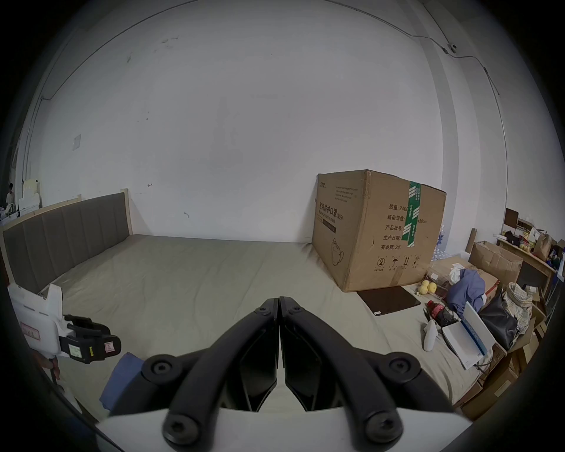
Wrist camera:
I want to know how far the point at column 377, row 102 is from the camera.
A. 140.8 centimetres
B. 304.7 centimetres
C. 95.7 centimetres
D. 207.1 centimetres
C
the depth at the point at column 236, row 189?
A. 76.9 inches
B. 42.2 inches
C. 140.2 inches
B
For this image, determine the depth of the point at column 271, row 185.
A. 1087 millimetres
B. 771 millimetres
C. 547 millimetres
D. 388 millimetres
A
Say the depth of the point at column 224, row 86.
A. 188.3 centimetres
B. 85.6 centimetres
B
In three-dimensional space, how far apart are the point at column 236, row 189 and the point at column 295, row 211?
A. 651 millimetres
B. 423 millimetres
B
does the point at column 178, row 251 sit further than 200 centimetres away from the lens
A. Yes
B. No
B
